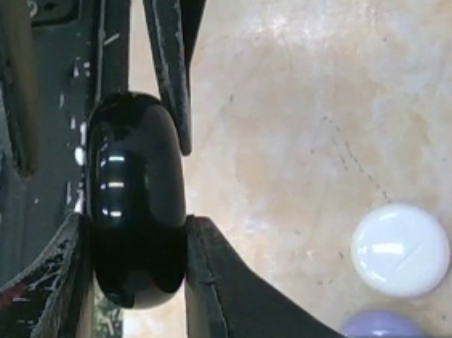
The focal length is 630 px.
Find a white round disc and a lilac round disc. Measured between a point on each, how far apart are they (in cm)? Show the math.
White round disc: pixel (401, 245), depth ~ 32.3 cm
Lilac round disc: pixel (377, 322), depth ~ 32.1 cm
Offset in the image plane ~ 4.1 cm
Depth offset = 32.3 - 32.1 = 0.2 cm
Distance = sqrt(offset in the image plane**2 + depth offset**2) = sqrt(4.1**2 + 0.2**2) = 4.1 cm
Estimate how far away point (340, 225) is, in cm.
35.5
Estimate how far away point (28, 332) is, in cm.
8.0
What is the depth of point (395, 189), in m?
0.35
